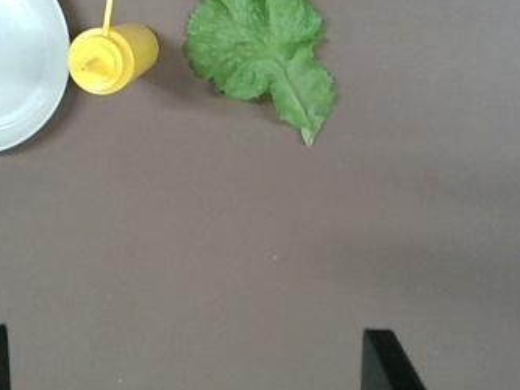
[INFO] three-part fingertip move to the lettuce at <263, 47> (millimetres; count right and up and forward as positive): [44, 82, 396]
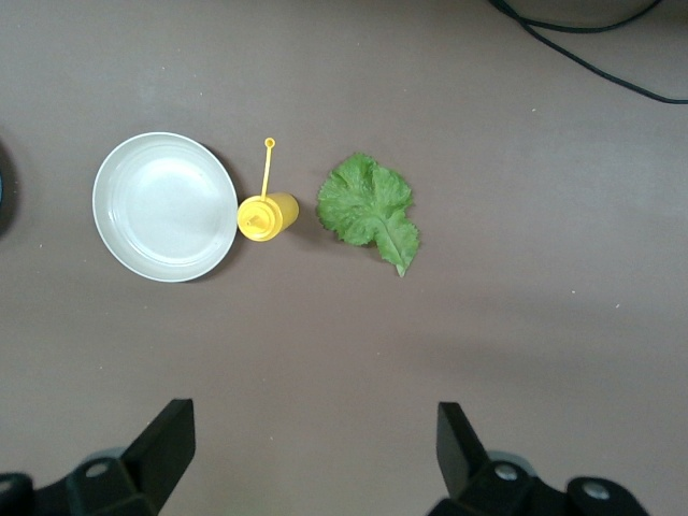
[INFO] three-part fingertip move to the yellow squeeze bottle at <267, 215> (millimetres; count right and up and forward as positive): [-66, 74, 264]
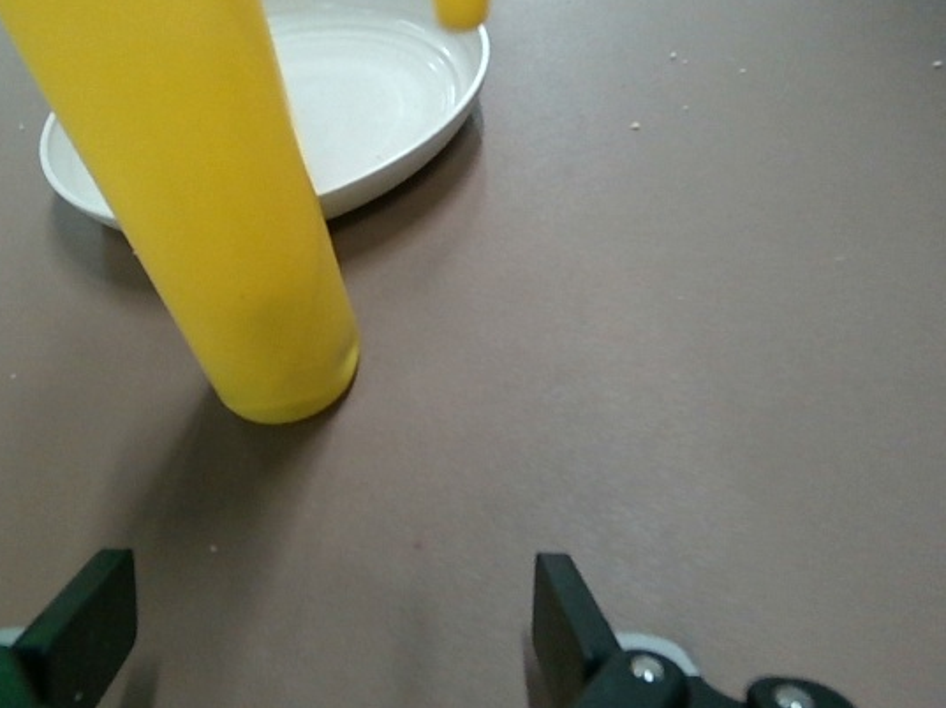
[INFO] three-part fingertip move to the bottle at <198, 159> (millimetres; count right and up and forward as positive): [-26, 94, -22]
